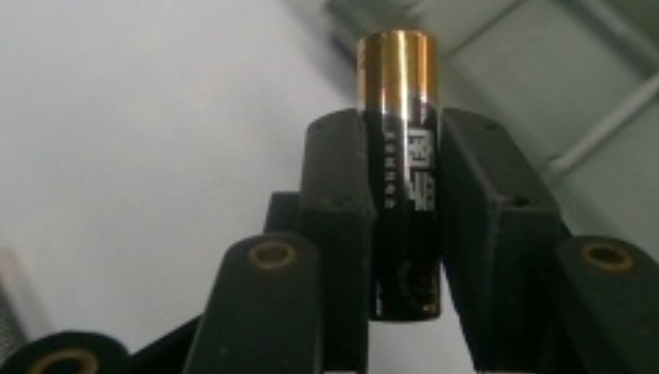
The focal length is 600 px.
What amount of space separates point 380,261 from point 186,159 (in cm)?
10.5

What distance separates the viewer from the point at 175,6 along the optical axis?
0.194 m

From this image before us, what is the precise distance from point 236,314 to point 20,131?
0.159 m

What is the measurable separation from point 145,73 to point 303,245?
0.453 ft

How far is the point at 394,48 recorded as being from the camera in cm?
9.1

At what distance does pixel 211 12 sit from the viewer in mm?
192

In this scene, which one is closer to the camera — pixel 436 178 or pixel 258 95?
pixel 436 178

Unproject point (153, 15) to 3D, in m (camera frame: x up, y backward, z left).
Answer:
(0.056, -0.194, 0.057)

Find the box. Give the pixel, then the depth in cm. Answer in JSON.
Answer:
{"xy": [646, 40], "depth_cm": 17.3}

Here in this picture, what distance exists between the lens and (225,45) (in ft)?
0.620

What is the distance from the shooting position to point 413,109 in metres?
0.094

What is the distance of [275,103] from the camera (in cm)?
18.2

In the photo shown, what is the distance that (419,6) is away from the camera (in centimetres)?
13.8

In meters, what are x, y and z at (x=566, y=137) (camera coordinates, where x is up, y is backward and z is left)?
(0.014, -0.169, -0.068)

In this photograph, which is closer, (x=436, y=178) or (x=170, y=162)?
(x=436, y=178)

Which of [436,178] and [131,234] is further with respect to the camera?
[131,234]

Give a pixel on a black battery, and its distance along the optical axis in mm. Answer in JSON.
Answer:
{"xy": [400, 170], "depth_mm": 91}

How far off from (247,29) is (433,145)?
0.373 ft

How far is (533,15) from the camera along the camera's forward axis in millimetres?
179
